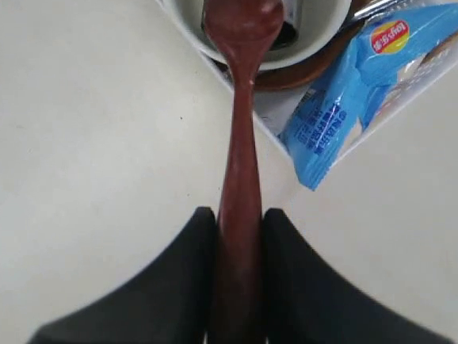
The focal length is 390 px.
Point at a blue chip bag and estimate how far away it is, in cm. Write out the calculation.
Position in the image: (357, 84)
Edges: (293, 159), (430, 6)
Size in the image = sqrt((430 - 293)**2 + (159 - 6)**2) = 205 px
Physical size ~ 11.2 cm
Depth = focal length * physical size / size in the image = 390 * 11.2 / 205 = 21.3 cm
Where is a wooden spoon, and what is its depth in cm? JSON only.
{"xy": [244, 13], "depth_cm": 14.7}
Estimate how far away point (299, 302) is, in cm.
6.8
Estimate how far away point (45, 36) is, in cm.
34.2
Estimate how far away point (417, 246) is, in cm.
34.8
